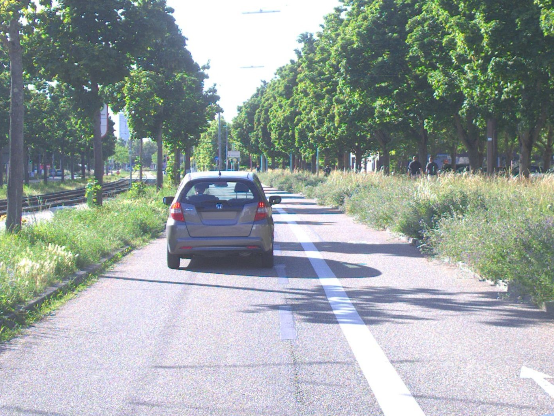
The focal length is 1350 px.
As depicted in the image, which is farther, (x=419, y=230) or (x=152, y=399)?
(x=419, y=230)

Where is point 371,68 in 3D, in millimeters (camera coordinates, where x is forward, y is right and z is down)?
(64678, 4554, -6635)

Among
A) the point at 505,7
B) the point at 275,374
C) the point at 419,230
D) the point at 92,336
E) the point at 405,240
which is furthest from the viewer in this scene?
the point at 505,7

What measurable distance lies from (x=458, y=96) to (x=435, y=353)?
5384 cm

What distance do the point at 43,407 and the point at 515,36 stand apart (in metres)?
32.3

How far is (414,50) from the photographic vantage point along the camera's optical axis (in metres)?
63.6

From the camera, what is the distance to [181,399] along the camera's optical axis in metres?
9.32

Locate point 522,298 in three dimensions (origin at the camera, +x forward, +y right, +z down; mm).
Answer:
(15918, 2892, 1055)

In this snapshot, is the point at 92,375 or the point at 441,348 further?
the point at 441,348

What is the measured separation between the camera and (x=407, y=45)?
63801 mm

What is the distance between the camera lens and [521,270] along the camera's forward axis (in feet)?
54.0

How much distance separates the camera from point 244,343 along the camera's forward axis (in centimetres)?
1222

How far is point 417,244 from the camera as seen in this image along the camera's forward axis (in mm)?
26351

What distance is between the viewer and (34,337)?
12.8 metres

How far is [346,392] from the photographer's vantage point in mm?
9501

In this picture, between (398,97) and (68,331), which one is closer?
(68,331)

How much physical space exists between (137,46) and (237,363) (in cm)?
2207

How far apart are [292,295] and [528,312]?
3.39 m

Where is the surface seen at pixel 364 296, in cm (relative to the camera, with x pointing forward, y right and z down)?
(1652, 107, 107)

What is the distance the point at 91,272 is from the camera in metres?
19.2

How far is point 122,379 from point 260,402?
1526mm

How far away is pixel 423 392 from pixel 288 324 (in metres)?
4.23

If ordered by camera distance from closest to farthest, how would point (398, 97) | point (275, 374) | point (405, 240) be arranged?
point (275, 374)
point (405, 240)
point (398, 97)
